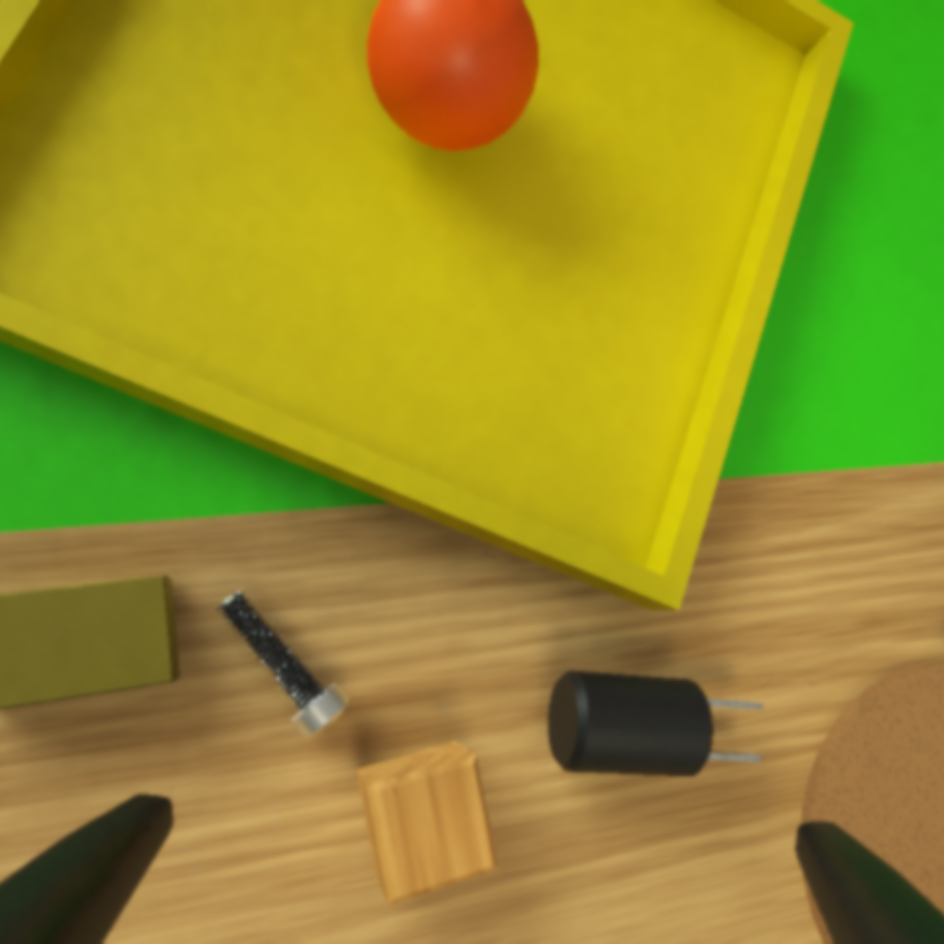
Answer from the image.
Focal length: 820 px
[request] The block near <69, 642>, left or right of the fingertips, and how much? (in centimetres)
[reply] left: 8.6 cm
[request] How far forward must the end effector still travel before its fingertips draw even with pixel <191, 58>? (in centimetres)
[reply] 9.8 cm
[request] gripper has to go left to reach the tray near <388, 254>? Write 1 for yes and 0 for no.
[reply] 1
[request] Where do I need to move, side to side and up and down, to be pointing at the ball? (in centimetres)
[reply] left: 1.0 cm, up: 14.0 cm
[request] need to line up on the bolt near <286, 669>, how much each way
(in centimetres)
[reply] left: 4.6 cm, up: 0.8 cm
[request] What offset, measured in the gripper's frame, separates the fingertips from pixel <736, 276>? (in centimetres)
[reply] right: 6.9 cm, up: 9.5 cm, forward: 12.6 cm
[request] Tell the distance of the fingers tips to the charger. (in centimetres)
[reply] 5.6 cm
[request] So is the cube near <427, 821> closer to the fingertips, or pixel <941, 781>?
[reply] the cube near <427, 821>
